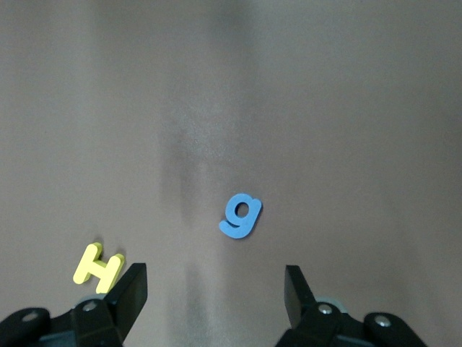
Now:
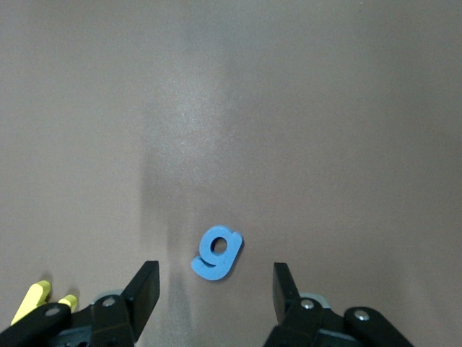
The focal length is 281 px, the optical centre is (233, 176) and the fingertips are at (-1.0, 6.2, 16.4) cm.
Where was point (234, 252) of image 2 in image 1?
[255, 215]
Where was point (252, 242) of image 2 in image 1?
[270, 207]
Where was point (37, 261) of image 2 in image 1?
[89, 227]
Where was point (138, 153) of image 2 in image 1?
[171, 134]
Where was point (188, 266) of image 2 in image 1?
[215, 227]
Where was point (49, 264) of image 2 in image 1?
[100, 229]
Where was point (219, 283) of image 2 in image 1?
[242, 241]
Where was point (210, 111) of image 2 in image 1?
[231, 96]
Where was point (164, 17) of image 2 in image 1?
[188, 15]
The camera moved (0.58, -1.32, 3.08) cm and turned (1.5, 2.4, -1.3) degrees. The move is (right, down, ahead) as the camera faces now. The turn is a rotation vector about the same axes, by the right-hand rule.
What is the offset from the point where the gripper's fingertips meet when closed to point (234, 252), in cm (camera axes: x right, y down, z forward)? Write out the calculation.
In image 1: (255, 215)
Lens distortion: small
Corrected for the turn = (255, 215) rotated by (-1.5, -2.4, 1.3) degrees = (242, 223)
Parallax in y = 223 - 252 = -29 px
Pixels from centre = 223 - 176 = 47 px
Depth = (focal length × move down - pixels from centre × move ahead) / parallax = (281 × (-1.32) - 47 × 3.08) / (-29) = (-370.92 - 144.76) / (-29) = -515.68 / (-29) = 17.8 cm
Right of the camera = (x - centre x) × depth / focal length = (234 - 233) × 17.8 / 281 = 0.1 cm
Down from the camera = (y - centre y) × depth / focal length = (252 - 176) × 17.8 / 281 = 4.8 cm
Offset = (right, down, depth) - fingertips = (0.1, 4.8, 17.8) - (-1.0, 6.2, 16.4) = (1.1, -1.4, 1.4) cm
Between the fingers? maybe
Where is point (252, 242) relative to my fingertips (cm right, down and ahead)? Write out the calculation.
In image 1: (270, 207)
Lens distortion: small
Corrected for the turn = (270, 207) rotated by (-1.5, -2.4, 1.3) degrees = (257, 215)
Parallax in y = 215 - 242 = -27 px
Pixels from centre = 215 - 176 = 39 px
Depth = (focal length × move down - pixels from centre × move ahead) / parallax = (281 × (-1.32) - 39 × 3.08) / (-27) = (-370.92 - 120.12) / (-27) = -491.04 / (-27) = 18.2 cm
Right of the camera = (x - centre x) × depth / focal length = (252 - 233) × 18.2 / 281 = 1.2 cm
Down from the camera = (y - centre y) × depth / focal length = (242 - 176) × 18.2 / 281 = 4.3 cm
Offset = (right, down, depth) - fingertips = (1.2, 4.3, 18.2) - (-1.0, 6.2, 16.4) = (2.2, -1.9, 1.8) cm
Between the fingers? no
